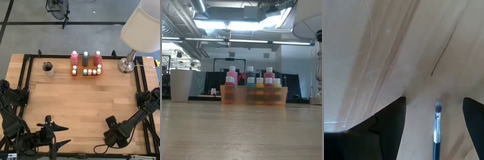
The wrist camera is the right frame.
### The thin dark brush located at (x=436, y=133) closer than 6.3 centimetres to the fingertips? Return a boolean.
True

